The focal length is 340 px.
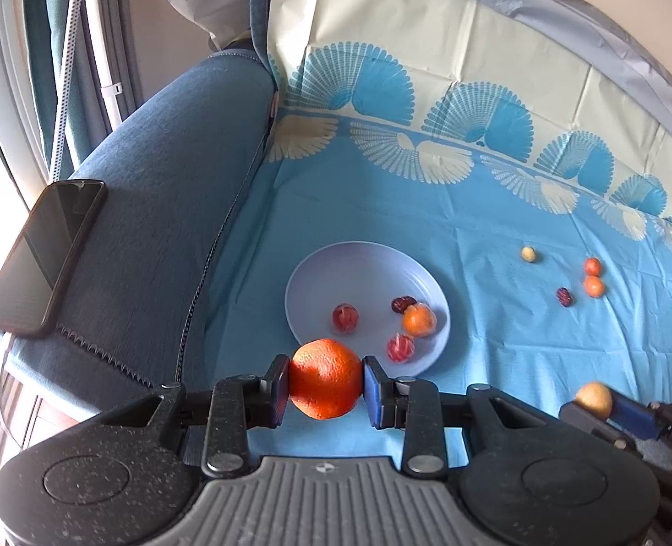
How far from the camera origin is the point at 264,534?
0.04m

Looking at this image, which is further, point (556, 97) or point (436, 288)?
point (556, 97)

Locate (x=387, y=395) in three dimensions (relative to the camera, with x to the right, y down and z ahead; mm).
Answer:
(17, 40, 105)

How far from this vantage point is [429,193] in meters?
0.58

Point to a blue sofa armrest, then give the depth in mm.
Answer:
[168, 181], 315 mm

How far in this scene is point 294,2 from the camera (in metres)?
0.50

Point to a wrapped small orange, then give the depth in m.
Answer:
(419,321), 0.374 m

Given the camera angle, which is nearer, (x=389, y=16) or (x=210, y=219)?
(x=210, y=219)

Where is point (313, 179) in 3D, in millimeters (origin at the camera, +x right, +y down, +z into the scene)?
(-38, -157, 556)

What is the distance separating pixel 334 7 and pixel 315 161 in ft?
1.04

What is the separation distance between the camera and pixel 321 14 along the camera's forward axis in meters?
0.51

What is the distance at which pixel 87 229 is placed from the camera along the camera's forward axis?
0.752 ft

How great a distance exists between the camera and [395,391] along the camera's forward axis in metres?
0.11

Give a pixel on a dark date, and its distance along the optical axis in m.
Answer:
(403,303), 0.400 m

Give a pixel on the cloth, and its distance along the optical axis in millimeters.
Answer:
(498, 364), 378 millimeters

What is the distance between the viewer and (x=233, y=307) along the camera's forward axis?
37.2 cm

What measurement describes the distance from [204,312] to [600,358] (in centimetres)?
56.2

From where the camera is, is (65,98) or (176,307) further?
(65,98)

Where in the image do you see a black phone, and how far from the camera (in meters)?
[45, 259], 0.197 meters

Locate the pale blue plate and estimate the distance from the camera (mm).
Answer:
(338,268), 430 mm

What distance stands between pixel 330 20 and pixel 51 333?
653 mm

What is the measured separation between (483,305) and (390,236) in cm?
17.0

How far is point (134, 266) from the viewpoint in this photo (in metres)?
0.25
